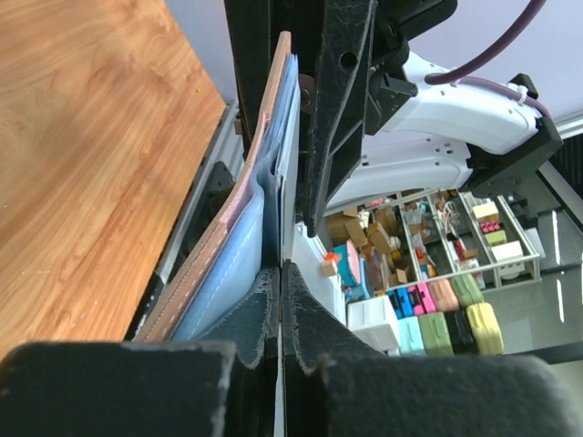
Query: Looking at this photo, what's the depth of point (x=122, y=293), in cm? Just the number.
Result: 34.7
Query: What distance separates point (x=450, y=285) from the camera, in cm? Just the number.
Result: 418.9
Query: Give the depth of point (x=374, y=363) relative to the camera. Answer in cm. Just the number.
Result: 3.3
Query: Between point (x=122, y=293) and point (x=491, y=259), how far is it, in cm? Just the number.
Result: 453.0
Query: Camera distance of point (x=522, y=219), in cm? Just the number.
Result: 456.0
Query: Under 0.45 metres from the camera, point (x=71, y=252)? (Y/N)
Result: Y
